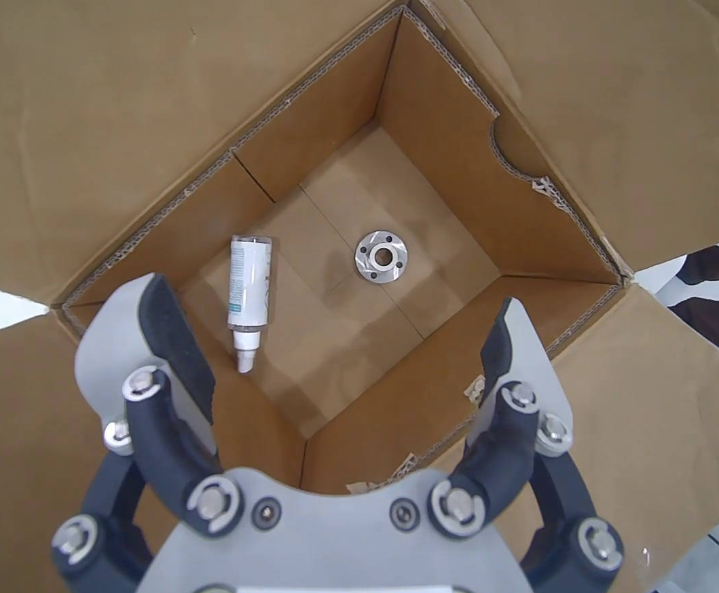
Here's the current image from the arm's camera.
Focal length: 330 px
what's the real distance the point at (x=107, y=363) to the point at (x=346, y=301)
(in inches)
9.4 in
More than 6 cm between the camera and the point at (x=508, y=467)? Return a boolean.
true
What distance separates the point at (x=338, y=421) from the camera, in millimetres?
309 mm
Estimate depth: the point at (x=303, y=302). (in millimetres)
309 mm
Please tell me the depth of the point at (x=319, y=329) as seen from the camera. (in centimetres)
31.0 cm
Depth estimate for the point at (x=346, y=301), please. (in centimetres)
31.2 cm
